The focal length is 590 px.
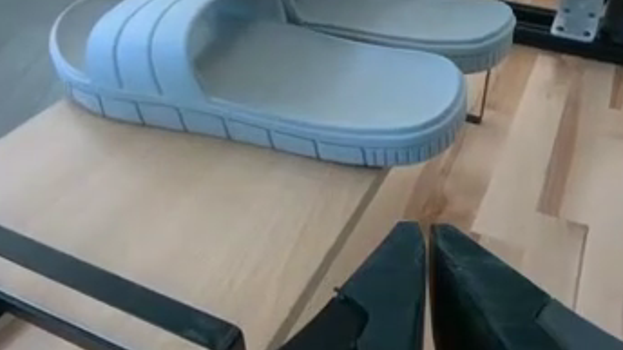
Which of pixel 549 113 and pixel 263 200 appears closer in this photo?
pixel 263 200

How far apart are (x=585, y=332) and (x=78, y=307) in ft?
0.74

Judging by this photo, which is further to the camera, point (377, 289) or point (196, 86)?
point (196, 86)

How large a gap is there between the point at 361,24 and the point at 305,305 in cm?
20.5

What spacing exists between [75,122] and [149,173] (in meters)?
0.07

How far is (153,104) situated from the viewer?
35.4cm

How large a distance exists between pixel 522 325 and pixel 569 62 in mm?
693

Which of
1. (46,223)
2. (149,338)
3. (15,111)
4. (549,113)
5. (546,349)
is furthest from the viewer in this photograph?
(15,111)

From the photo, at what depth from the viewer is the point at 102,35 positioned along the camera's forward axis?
0.36 meters

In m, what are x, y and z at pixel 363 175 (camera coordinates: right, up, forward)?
(0.029, 0.000, 0.319)

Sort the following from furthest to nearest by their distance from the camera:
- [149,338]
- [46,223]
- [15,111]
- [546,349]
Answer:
1. [15,111]
2. [46,223]
3. [149,338]
4. [546,349]

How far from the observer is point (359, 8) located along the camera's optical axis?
0.41 m

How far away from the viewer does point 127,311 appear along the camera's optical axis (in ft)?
0.70

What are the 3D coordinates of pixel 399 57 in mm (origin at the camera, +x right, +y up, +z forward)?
(53, 71, 347)

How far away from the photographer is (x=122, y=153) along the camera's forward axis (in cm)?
34.1

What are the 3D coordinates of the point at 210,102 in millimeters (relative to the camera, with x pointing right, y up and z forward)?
(-54, 40, 329)

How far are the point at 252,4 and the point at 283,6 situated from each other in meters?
0.02

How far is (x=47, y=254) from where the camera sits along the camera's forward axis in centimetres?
23.0

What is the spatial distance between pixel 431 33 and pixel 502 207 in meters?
0.19

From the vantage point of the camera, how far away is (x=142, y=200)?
1.014 feet

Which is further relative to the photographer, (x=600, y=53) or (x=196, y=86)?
(x=600, y=53)

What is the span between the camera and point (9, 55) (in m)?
2.90

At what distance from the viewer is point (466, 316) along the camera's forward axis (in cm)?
7.6
